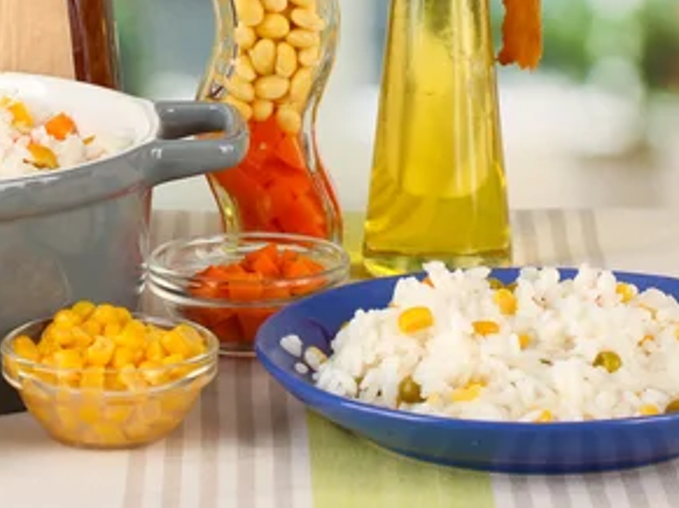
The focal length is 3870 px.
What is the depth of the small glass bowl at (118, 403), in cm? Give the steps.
Opposite edges: (3, 378), (217, 369)
Physical size ≈ 7.8 cm
Size in the image = √((217 - 3)² + (378 - 369)²) = 214 px
Distance = focal length × physical size / size in the image = 3870 × 7.8 / 214 = 141.1 cm
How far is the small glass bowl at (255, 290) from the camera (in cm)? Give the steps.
Opposite edges: (144, 278), (348, 278)
Physical size ≈ 8.0 cm
Size in the image = 348 - 144 = 204 px
Distance = focal length × physical size / size in the image = 3870 × 8.0 / 204 = 151.8 cm
